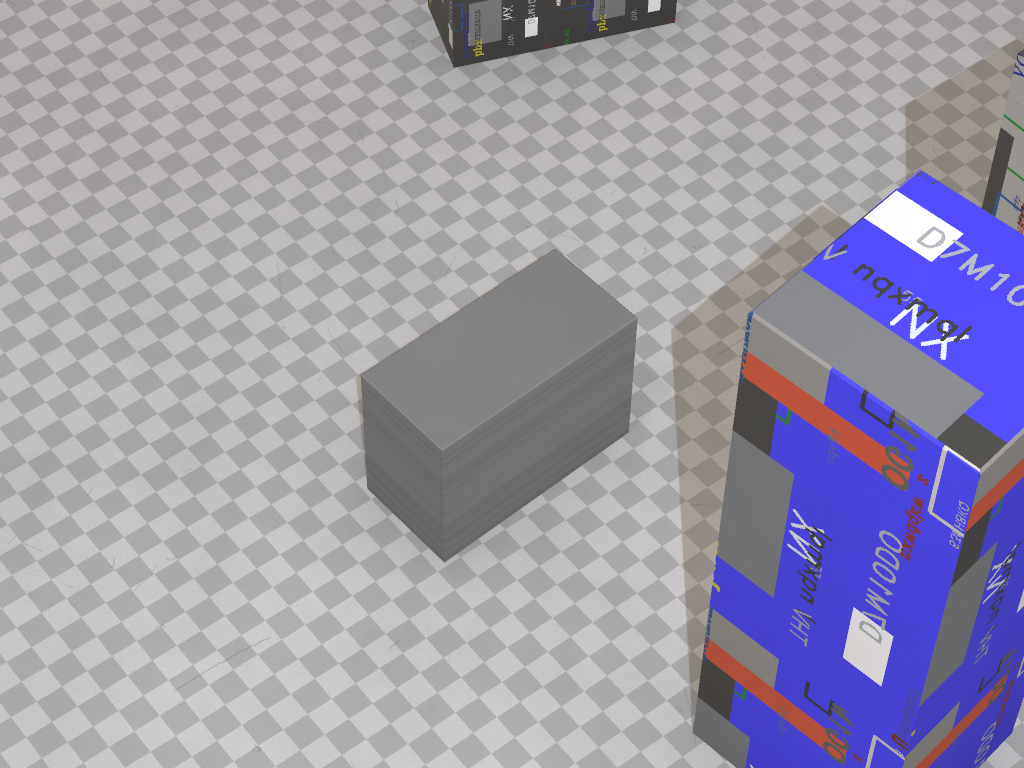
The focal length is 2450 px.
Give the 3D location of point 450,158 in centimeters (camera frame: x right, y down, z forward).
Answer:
(-2.3, -8.6, 93.5)

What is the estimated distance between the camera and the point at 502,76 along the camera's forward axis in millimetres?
963

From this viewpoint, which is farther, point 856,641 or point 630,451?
point 630,451

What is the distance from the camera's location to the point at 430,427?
0.77m

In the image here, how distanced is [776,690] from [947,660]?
71mm

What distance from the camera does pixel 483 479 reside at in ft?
2.62

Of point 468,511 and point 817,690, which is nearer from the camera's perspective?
point 817,690

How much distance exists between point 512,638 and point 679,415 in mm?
110

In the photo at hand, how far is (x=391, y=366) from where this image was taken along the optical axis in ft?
2.59

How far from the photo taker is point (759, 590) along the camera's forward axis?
0.69 m

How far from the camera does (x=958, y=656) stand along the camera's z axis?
2.199 feet

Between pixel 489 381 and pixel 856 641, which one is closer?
pixel 856 641

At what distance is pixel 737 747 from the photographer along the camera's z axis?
76.0cm

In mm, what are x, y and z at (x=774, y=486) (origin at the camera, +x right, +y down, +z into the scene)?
(70, 27, 656)

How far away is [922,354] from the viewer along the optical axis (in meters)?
0.61

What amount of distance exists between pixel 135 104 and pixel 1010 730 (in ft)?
1.36

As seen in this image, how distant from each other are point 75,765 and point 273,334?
0.604 feet

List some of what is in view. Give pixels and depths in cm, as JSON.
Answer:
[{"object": "block", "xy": [498, 403], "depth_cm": 78.1}]
